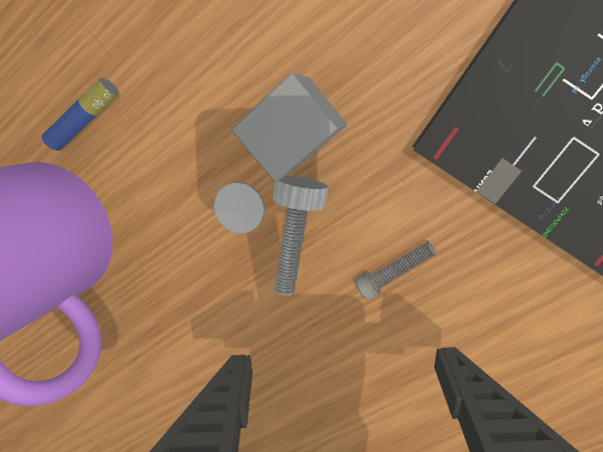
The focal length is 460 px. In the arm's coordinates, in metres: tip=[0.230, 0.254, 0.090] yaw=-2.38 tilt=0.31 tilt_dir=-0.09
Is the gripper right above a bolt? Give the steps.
Bolt: pixel (393, 270)
Going straight down, the gripper lands at: (359, 286)
Error right in the picture ~ 0.015 m
Error up in the picture ~ 0.008 m
Picture right, in the arm's axes = (cos(yaw), sin(yaw)) = (cos(-2.38), sin(-2.38)) = (-0.724, -0.690)
Picture up, in the arm's axes = (-sin(yaw), cos(yaw)) = (0.690, -0.724)
Move = error right * picture right + error up * picture up = 0.015 * (-0.724, -0.690) + 0.008 * (0.690, -0.724) = (-0.005, -0.016) m
Target = tip + move = (0.230, 0.254) + (-0.005, -0.016) = (0.225, 0.238) m
Length of the move = sqrt((-0.005)**2 + (-0.016)**2) = 0.017 m
Lined up (within 0.02 m)? 0.017 < 0.02, so yes
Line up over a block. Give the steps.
Block: pixel (288, 126)
Going straight down, the gripper lands at: (359, 286)
Error right in the picture ~ -0.025 m
Error up in the picture ~ 0.075 m
Picture right, in the arm's axes = (cos(yaw), sin(yaw)) = (cos(-2.38), sin(-2.38)) = (-0.724, -0.690)
Picture up, in the arm's axes = (-sin(yaw), cos(yaw)) = (0.690, -0.724)
Move = error right * picture right + error up * picture up = -0.025 * (-0.724, -0.690) + 0.075 * (0.690, -0.724) = (0.070, -0.037) m
Target = tip + move = (0.230, 0.254) + (0.070, -0.037) = (0.300, 0.217) m
Length of the move = sqrt(0.070**2 + (-0.037)**2) = 0.079 m
Lined up to begin with (within 0.02 m)? 0.079 >= 0.02, so no
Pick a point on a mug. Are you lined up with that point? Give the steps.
Mug: pixel (16, 270)
Going straight down, the gripper lands at: (359, 286)
Error right in the picture ~ -0.132 m
Error up in the picture ~ 0.021 m
Picture right, in the arm's axes = (cos(yaw), sin(yaw)) = (cos(-2.38), sin(-2.38)) = (-0.724, -0.690)
Picture up, in the arm's axes = (-sin(yaw), cos(yaw)) = (0.690, -0.724)
Move = error right * picture right + error up * picture up = -0.132 * (-0.724, -0.690) + 0.021 * (0.690, -0.724) = (0.110, 0.076) m
Target = tip + move = (0.230, 0.254) + (0.110, 0.076) = (0.340, 0.330) m
Length of the move = sqrt(0.110**2 + 0.076**2) = 0.134 m
Lined up (within 0.02 m)? 0.134 >= 0.02, so no
